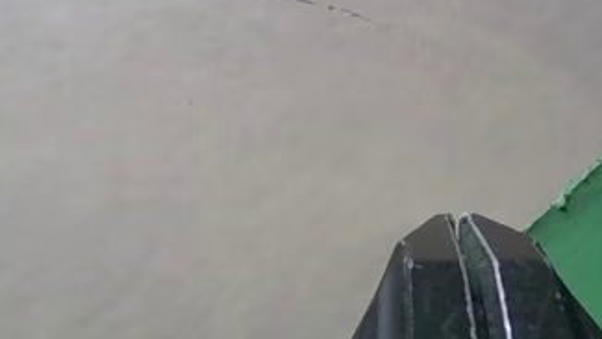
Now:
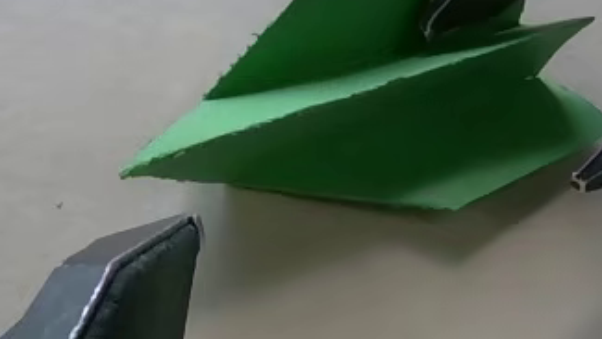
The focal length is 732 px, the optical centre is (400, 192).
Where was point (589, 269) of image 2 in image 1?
out of view
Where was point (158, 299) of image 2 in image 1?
on the gripper
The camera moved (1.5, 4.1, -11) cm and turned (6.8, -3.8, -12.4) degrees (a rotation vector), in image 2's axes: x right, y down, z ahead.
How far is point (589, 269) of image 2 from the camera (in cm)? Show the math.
Match in image 1: out of view, so can't triangulate
Depth ≈ 20.2 cm
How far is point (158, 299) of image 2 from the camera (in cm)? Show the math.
Match in image 1: it moves with the camera, so can't triangulate
Depth ≈ 8.6 cm
